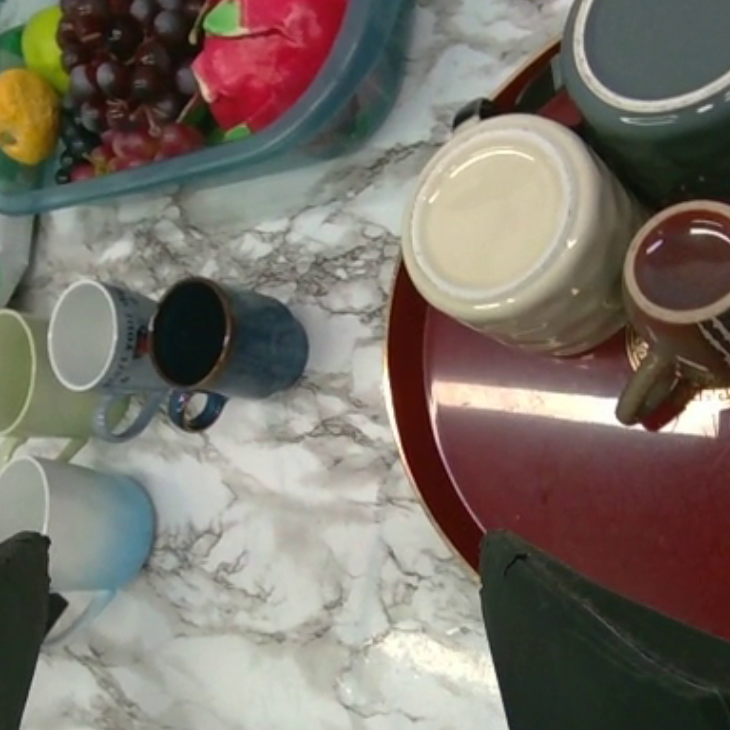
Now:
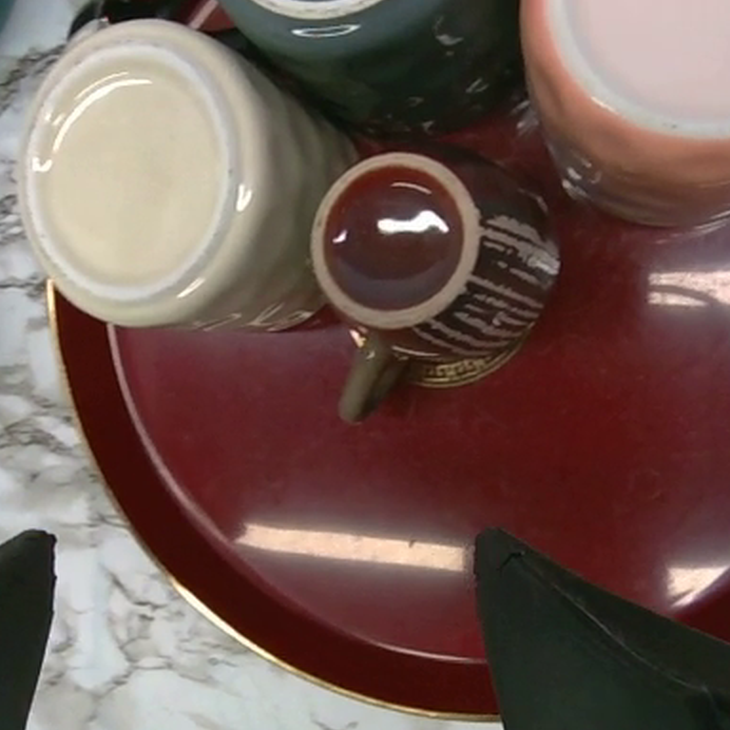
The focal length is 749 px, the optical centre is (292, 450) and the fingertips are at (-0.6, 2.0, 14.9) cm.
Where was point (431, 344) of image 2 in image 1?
[709, 345]
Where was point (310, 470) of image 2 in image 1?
[577, 471]
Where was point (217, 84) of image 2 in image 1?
[567, 155]
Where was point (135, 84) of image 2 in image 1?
[505, 153]
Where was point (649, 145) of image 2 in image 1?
out of view
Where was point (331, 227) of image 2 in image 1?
[643, 247]
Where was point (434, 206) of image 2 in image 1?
[725, 236]
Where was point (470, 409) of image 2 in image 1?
[729, 428]
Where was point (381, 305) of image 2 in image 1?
[673, 306]
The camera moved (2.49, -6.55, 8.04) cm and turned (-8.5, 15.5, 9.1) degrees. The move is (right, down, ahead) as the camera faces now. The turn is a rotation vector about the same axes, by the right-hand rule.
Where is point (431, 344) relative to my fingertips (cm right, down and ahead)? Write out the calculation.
Same point in image 1: (709, 345)
Lens distortion: small
With the camera's turn undone = (709, 345) rotated by (8.5, -15.5, -9.1) degrees = (456, 199)
Disparity in y = 199 - 344 = -145 px
Pixels from centre = 199 - 450 = -251 px
Depth = (focal length * move down - pixels from centre * move ahead) / disparity = (749 * (-6.55) - (-251) * 8.04) / (-145) = (-4905.95 - (-2018.04)) / (-145) = -2887.91 / (-145) = 19.9 cm
Right of the camera = (x - centre x) * depth / focal length = (431 - 292) * 19.9 / 749 = 3.7 cm
Down from the camera = (y - centre y) * depth / focal length = (344 - 450) * 19.9 / 749 = -2.8 cm
From the fingertips = (right, down, depth) - fingertips = (3.7, -2.8, 19.9) - (-0.6, 2.0, 14.9) = (4.3, -4.8, 5.0) cm
Between the fingers? no
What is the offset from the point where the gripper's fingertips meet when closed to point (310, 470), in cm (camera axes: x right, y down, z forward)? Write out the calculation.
Same point in image 1: (577, 471)
Lens distortion: small
With the camera's turn undone = (577, 471) rotated by (8.5, -15.5, -9.1) degrees = (355, 334)
Disparity in y = 334 - 470 = -136 px
Pixels from centre = 334 - 450 = -116 px
Depth = (focal length * move down - pixels from centre * move ahead) / disparity = (749 * (-6.55) - (-116) * 8.04) / (-136) = (-4905.95 - (-932.64)) / (-136) = -3973.31 / (-136) = 29.2 cm
Right of the camera = (x - centre x) * depth / focal length = (310 - 292) * 29.2 / 749 = 0.7 cm
Down from the camera = (y - centre y) * depth / focal length = (470 - 450) * 29.2 / 749 = 0.8 cm
From the fingertips = (right, down, depth) - fingertips = (0.7, 0.8, 29.2) - (-0.6, 2.0, 14.9) = (1.3, -1.2, 14.3) cm
Between the fingers? no
